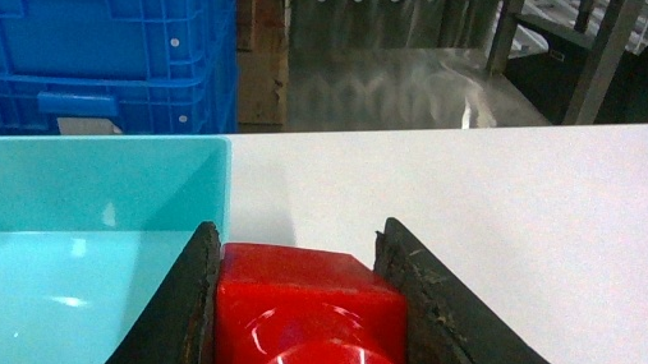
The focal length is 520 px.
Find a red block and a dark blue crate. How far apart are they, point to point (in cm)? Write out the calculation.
Red block: at (311, 326), depth ≈ 7.8 cm
Dark blue crate: at (123, 15), depth ≈ 61.2 cm
Difference in the image plane ≈ 23.2 cm
Depth difference = 61.2 - 7.8 = 53.4 cm
Distance = √(difference in the image plane² + depth difference²) = √(23.2² + 53.4²) = 58.2 cm
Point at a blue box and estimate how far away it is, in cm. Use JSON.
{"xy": [69, 229], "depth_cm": 47.6}
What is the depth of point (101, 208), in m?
0.464
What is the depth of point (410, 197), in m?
0.541
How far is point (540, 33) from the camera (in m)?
1.219
